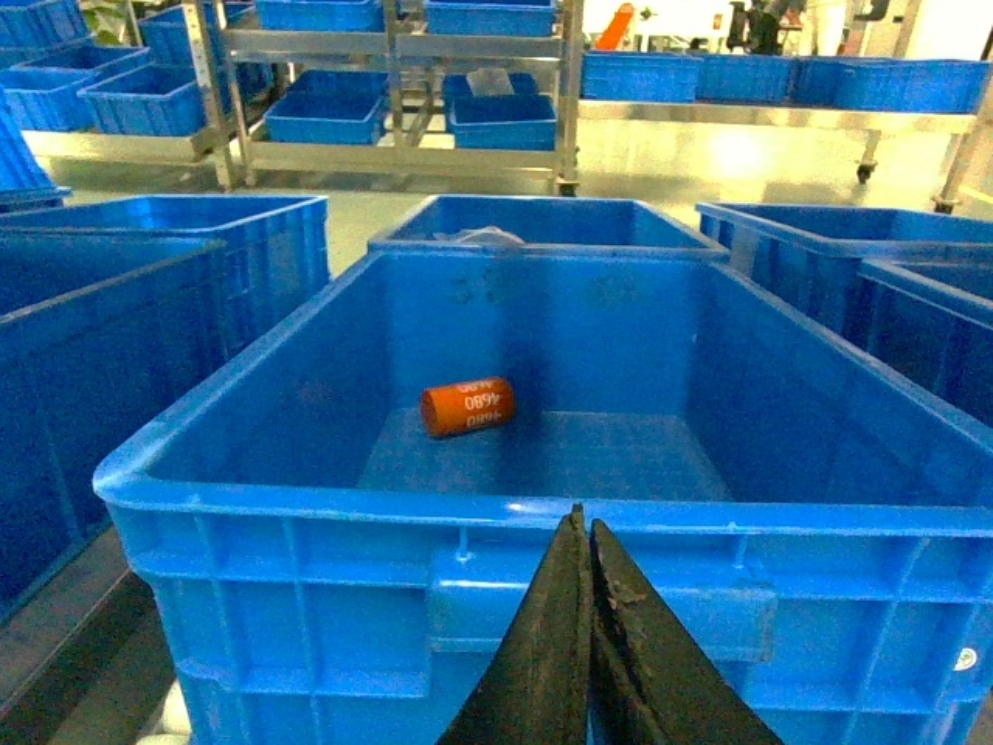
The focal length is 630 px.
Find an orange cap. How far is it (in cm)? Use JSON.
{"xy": [467, 407], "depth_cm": 56.8}
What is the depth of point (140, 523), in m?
0.193
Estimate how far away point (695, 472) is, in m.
0.532
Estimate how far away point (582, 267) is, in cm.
57.4
